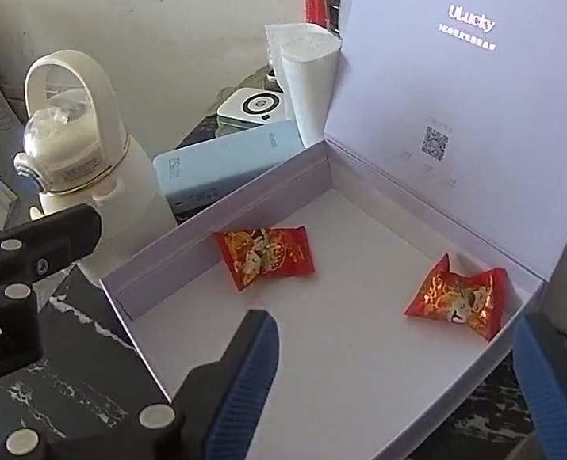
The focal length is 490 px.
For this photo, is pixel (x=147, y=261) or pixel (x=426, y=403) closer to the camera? pixel (x=426, y=403)
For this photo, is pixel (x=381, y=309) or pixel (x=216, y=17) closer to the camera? pixel (x=381, y=309)
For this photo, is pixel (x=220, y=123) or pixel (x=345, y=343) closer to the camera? pixel (x=345, y=343)
